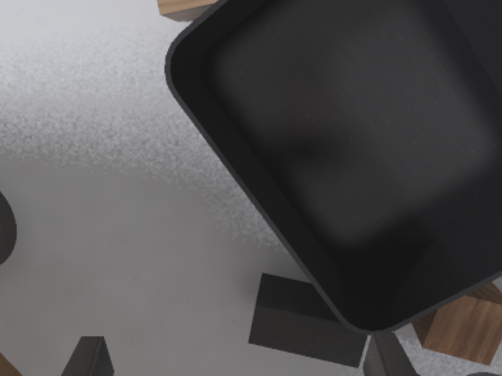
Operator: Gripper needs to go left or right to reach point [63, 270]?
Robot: left
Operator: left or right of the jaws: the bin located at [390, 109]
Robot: right
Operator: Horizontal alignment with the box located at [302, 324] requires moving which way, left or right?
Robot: right
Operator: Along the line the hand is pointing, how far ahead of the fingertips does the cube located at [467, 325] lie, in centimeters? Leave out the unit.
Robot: 10
